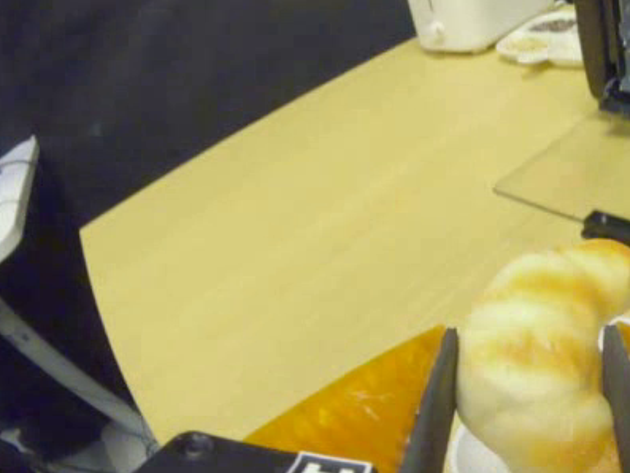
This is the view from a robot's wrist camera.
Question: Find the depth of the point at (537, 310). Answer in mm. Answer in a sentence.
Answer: Measured from the camera, the point at (537, 310) is 132 mm away.

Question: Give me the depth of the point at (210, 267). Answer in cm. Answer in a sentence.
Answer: The distance from the camera to the point at (210, 267) is 47.4 cm.

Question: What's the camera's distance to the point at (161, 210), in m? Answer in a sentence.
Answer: The camera is separated from the point at (161, 210) by 0.628 m.

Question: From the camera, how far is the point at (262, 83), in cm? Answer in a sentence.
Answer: The distance between the lens and the point at (262, 83) is 107.0 cm.

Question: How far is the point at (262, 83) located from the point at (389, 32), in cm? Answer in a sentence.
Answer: The segment joining the point at (262, 83) and the point at (389, 32) has a length of 32.1 cm.

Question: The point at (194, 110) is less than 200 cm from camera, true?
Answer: yes

